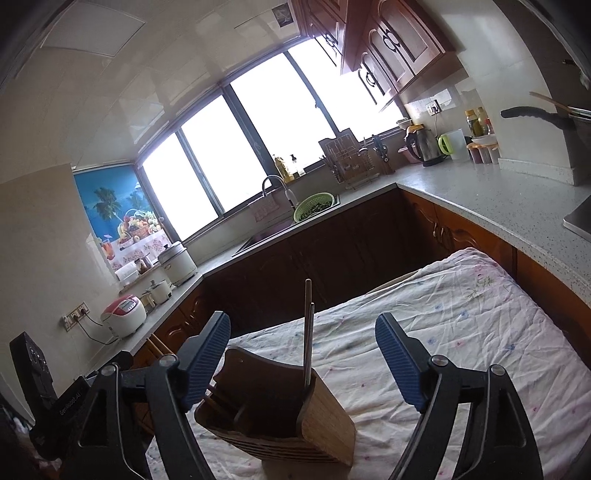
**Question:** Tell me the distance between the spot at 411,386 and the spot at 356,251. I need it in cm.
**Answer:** 129.4 cm.

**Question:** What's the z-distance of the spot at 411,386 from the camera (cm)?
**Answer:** 6.8 cm.

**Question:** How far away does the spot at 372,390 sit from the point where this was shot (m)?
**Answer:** 0.274 m.

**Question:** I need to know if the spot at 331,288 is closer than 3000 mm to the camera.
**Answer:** Yes.

